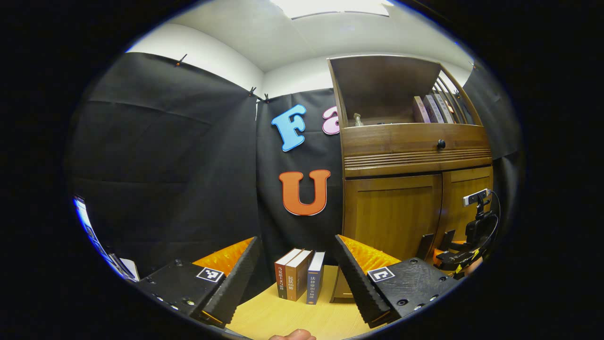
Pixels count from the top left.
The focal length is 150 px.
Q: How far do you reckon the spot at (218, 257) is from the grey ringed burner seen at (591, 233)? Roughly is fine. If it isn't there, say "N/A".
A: N/A
Q: Depth reading at the spot at (207, 123)? Roughly is fine.
A: 59 cm
Q: distance camera the spot at (232, 218)
Roughly is fine.
A: 68 cm
